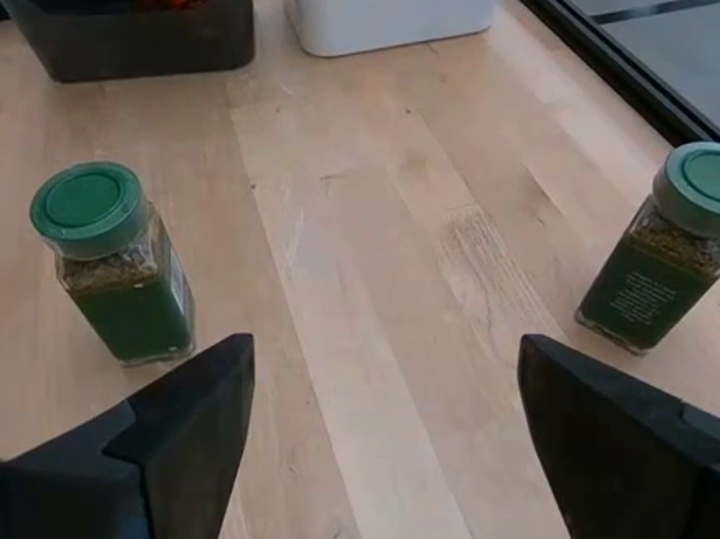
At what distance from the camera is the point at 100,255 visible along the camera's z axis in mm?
213

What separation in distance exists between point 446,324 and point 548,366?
21.0cm

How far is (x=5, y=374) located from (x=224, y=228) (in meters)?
0.147

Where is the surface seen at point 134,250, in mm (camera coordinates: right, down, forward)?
(-95, -8, 222)

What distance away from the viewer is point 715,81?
1.890 m

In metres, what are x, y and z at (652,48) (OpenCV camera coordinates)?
(1.082, -0.818, 2.014)

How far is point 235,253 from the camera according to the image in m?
0.331

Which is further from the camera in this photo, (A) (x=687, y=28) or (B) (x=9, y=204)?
(A) (x=687, y=28)

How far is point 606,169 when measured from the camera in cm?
38.2

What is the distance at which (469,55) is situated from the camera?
0.468 m

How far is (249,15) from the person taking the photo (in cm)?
42.5

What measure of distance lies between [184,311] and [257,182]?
12.7 cm

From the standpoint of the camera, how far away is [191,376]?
0.270 feet

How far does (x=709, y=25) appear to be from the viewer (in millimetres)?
2119

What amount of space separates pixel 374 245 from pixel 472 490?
15.2cm

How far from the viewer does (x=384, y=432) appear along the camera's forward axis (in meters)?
0.266

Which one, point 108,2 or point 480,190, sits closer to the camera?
point 480,190

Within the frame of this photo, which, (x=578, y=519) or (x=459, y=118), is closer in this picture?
(x=578, y=519)

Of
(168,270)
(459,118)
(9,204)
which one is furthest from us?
(459,118)

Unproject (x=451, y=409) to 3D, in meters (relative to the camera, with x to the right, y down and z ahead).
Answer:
(0.046, 0.071, 0.274)

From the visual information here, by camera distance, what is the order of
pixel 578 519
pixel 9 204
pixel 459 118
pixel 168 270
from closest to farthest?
pixel 578 519, pixel 168 270, pixel 9 204, pixel 459 118

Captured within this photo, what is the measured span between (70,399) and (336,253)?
0.168 meters

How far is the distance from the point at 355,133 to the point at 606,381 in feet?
1.125
